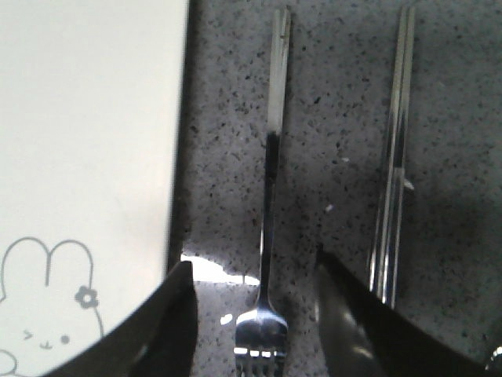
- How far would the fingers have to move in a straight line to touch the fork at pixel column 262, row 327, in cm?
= 7.1
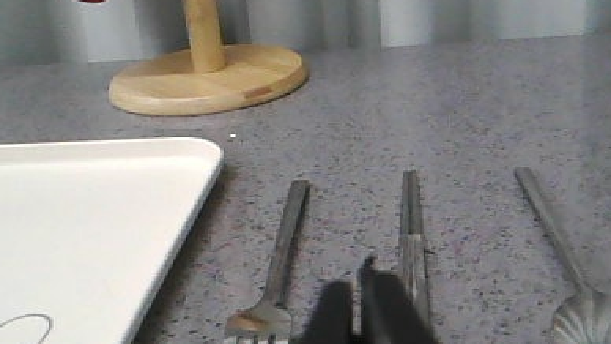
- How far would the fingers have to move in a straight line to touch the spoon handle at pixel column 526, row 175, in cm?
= 30.3
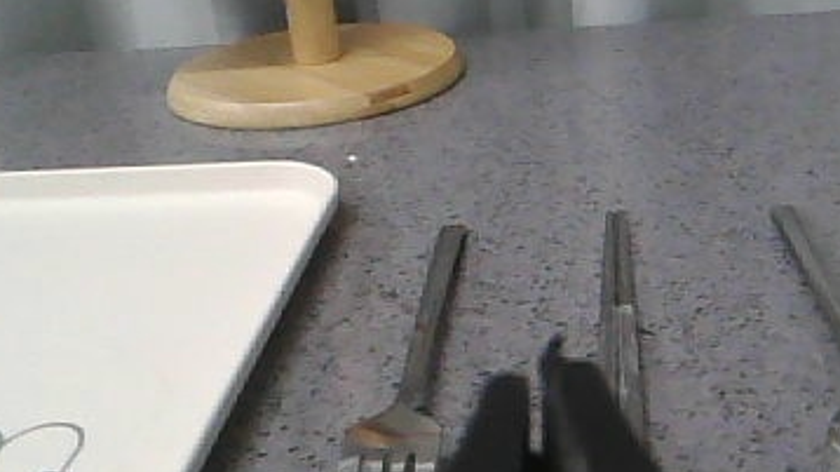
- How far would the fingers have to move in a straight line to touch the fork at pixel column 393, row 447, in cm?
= 16.4
